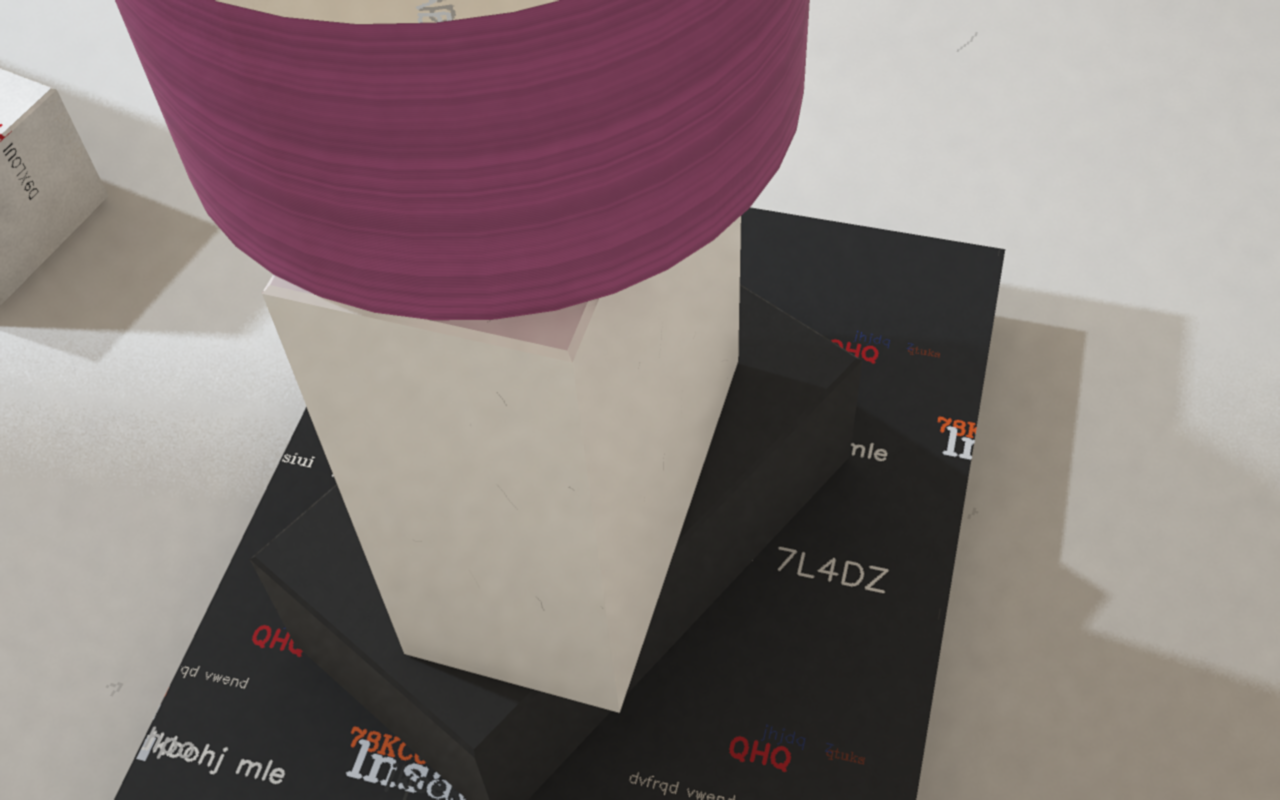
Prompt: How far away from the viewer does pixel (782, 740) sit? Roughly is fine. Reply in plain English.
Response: Along the camera's viewing axis, pixel (782, 740) is 26 centimetres out.

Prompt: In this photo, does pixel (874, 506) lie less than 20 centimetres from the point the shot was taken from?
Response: no

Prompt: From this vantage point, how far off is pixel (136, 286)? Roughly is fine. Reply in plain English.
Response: The z-distance from the camera to pixel (136, 286) is 36 centimetres.

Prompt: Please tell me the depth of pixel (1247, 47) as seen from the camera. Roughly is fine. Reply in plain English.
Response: The camera sees pixel (1247, 47) at a depth of 39 centimetres.

